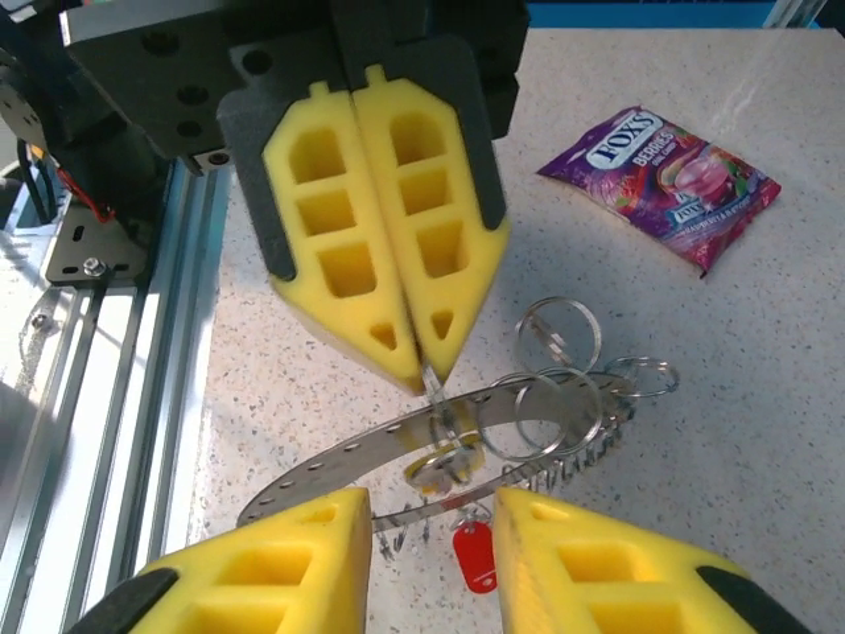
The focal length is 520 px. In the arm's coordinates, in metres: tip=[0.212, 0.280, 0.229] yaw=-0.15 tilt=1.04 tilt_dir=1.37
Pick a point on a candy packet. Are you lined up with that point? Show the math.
Candy packet: at (674, 184)
Going straight down, the gripper lands at: (398, 609)
Gap right in the image: about 0.216 m
Gap up in the image: about 0.304 m
Image right, in the arm's axes = (cos(yaw), sin(yaw)) = (cos(-0.15), sin(-0.15)) = (0.989, -0.149)
Image up, in the arm's axes = (-sin(yaw), cos(yaw)) = (0.149, 0.989)
Move = gap right * image right + gap up * image up = 0.216 * (0.989, -0.149) + 0.304 * (0.149, 0.989) = (0.259, 0.268) m
Goal = tip + move = (0.212, 0.280) + (0.259, 0.268) = (0.471, 0.548) m
Distance to move = sqrt(0.259^2 + 0.268^2) = 0.373 m
Lined up (within 0.02 m)? 0.373 >= 0.02, so no
